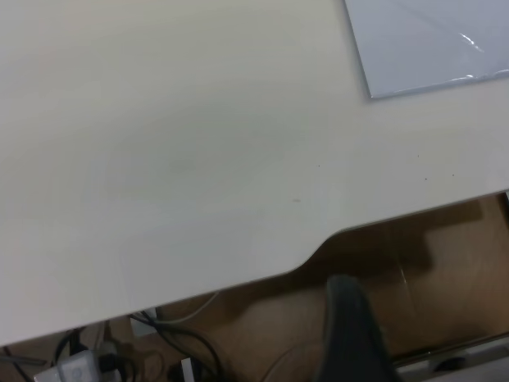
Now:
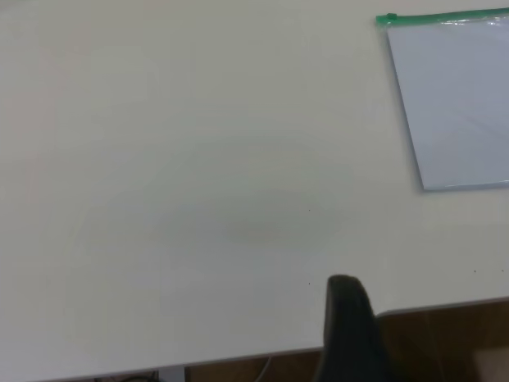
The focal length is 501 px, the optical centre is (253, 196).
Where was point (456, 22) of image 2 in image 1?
out of view
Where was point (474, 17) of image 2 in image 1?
out of view
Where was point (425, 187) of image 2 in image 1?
[372, 95]
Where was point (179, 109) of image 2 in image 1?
[93, 30]
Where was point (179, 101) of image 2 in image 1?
[93, 20]
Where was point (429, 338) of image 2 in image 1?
[382, 225]
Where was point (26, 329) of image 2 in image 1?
out of view
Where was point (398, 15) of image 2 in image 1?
out of view
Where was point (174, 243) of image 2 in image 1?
[112, 186]
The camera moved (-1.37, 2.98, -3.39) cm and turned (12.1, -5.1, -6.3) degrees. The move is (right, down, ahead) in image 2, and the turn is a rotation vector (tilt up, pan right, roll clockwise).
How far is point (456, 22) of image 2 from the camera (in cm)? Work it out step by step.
Same point in image 1: out of view, so can't triangulate
Depth by eye ≈ 59.5 cm
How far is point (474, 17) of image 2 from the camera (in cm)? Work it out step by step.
Same point in image 1: out of view, so can't triangulate
Depth by eye ≈ 59.6 cm
